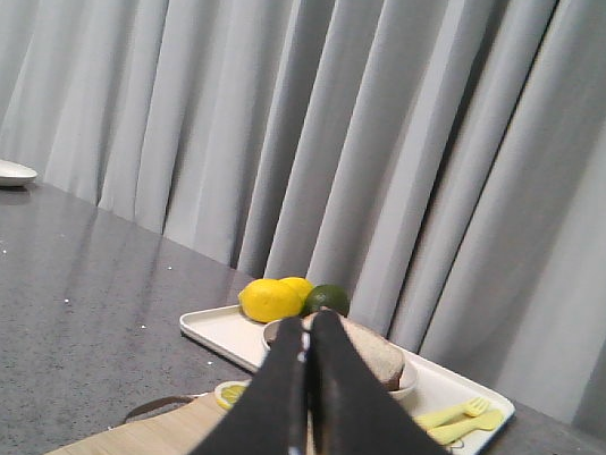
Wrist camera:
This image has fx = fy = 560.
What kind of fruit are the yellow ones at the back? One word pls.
Lemon
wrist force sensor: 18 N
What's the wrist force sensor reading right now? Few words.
It reads 18 N
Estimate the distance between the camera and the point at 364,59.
37.5 inches or so.
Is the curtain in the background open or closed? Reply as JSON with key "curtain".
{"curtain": "closed"}
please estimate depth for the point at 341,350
I'd estimate 3.7 inches.
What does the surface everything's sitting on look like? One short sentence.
It's a dark gray tabletop.
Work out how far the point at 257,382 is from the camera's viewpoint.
It's about 3.4 inches away.
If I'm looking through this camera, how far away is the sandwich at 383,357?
I'd estimate 25.2 inches.
